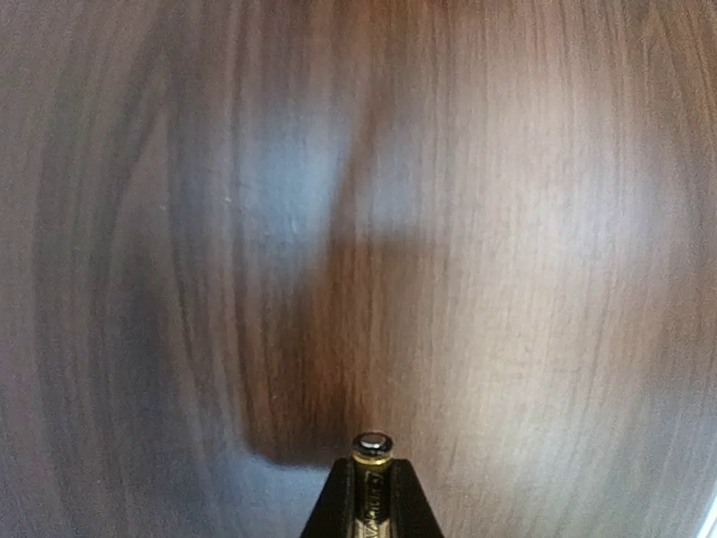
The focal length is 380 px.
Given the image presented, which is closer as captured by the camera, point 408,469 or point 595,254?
point 408,469

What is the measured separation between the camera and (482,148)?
106 millimetres

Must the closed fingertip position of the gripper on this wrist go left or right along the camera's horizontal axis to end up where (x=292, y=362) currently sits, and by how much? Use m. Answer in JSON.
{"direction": "left", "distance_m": 0.023}

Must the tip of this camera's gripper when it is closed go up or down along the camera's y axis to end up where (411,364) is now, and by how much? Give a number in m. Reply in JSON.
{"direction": "up", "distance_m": 0.028}

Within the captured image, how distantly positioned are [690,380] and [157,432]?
213 millimetres

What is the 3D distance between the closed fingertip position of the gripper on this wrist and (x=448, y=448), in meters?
0.033

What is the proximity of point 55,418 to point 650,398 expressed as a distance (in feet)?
0.781

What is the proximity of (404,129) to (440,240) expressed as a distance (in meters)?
0.034

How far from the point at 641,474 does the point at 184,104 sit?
0.747 ft

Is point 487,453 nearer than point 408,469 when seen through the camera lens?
No

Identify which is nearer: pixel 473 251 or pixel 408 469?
pixel 408 469

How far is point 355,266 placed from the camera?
0.107 m

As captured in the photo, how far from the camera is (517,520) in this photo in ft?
0.391

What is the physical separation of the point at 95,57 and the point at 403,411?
165 millimetres

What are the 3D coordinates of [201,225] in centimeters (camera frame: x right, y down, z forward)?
(-5.0, -1.6, 10.4)

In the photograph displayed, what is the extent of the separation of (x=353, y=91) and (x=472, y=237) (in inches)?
2.20

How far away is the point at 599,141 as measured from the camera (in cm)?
10.7

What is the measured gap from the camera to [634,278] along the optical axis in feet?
0.367

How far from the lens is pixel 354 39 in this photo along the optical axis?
101mm

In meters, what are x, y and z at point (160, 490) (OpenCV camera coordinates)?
(-0.078, 0.079, 0.112)

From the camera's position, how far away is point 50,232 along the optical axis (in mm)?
102

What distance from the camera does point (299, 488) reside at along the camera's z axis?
0.114m

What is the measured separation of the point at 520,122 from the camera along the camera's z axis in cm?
10.5

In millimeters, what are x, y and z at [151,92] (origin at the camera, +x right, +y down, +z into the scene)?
(-71, -61, 99)

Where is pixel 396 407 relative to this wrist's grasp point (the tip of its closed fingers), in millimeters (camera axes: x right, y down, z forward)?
(8, -14, 19)
